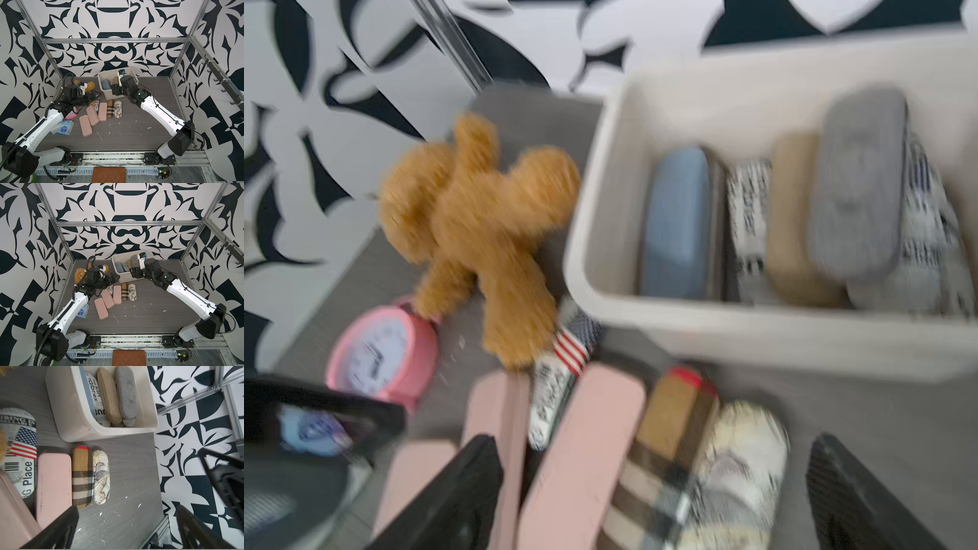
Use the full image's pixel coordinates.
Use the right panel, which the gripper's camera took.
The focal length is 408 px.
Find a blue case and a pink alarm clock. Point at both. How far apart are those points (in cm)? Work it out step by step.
Blue case: at (675, 225), depth ≈ 35.6 cm
Pink alarm clock: at (382, 356), depth ≈ 45.0 cm
Gap across the image ≈ 34.9 cm
Depth gap = 45.0 − 35.6 = 9.4 cm
Straight-line distance = √(gap across the image² + depth gap²) = √(34.9² + 9.4²) = 36.1 cm
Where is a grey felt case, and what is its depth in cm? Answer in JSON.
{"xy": [858, 187], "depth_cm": 29.0}
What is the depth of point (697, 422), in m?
0.342
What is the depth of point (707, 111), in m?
0.392
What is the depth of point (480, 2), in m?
0.617
